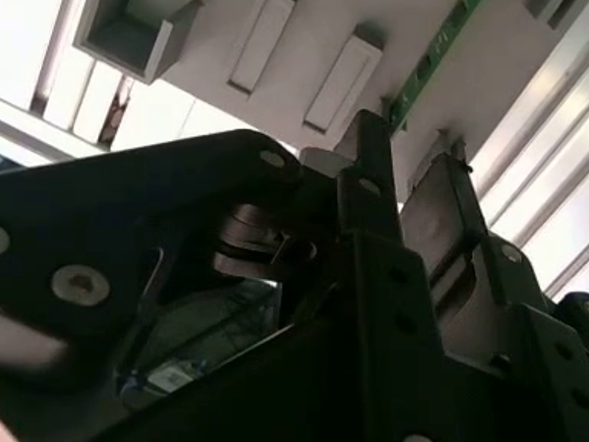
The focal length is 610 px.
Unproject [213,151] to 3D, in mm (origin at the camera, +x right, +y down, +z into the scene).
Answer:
(-14, -12, 110)

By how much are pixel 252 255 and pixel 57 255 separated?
0.137ft

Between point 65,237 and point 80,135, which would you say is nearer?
point 65,237

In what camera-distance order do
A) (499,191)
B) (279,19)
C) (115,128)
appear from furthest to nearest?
(115,128) > (499,191) > (279,19)

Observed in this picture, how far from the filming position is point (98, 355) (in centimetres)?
7.4

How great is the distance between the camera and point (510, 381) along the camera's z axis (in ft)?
0.295

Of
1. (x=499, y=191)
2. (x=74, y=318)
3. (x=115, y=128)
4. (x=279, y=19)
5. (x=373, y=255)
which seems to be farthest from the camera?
(x=115, y=128)

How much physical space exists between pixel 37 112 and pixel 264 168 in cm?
28.9

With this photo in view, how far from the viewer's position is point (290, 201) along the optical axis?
11.4 centimetres

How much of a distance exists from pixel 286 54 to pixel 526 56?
4.69 inches

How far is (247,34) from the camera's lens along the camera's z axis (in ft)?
0.955

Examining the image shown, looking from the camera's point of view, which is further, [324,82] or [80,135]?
[80,135]

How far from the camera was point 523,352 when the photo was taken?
0.090 m

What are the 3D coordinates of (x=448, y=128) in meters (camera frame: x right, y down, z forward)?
(0.081, -0.049, 0.311)

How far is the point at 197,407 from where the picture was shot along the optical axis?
70 millimetres

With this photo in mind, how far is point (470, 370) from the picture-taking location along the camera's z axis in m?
0.090

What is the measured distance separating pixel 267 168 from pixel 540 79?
235mm

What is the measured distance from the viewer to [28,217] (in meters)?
0.083

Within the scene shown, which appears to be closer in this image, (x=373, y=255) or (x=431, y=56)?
(x=373, y=255)

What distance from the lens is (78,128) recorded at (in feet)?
1.172

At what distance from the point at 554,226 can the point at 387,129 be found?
0.233 meters

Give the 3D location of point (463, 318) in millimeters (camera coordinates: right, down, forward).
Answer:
(33, 19, 116)
